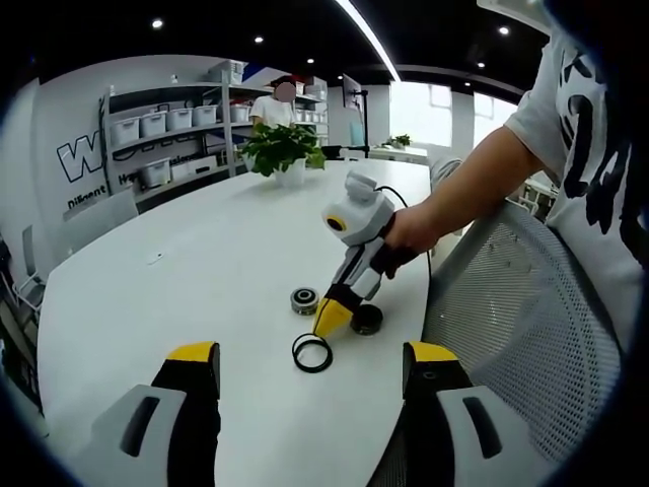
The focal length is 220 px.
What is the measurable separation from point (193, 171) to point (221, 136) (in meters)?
0.81

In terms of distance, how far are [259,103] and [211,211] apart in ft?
4.36

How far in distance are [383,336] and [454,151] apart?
5719 mm

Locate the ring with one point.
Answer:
(311, 351)

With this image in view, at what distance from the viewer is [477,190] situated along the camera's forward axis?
227mm

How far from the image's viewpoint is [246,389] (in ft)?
0.63

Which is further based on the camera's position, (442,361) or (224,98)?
(224,98)

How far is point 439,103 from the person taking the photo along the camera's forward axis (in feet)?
12.63

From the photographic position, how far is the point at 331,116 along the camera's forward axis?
16.176 feet

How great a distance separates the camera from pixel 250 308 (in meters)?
0.31

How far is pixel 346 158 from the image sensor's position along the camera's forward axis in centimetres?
157.2

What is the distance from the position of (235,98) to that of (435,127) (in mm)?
4531

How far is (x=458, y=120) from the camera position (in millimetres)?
3810

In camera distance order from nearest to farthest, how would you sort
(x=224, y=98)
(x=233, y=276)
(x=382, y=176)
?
1. (x=233, y=276)
2. (x=382, y=176)
3. (x=224, y=98)

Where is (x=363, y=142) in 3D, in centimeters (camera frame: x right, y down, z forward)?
(45.9, -110.4, 204.6)

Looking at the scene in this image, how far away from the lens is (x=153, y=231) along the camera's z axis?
0.59 m

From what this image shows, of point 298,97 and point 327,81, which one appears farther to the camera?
point 327,81

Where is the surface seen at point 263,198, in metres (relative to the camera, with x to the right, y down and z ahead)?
(-0.219, -0.189, 0.797)
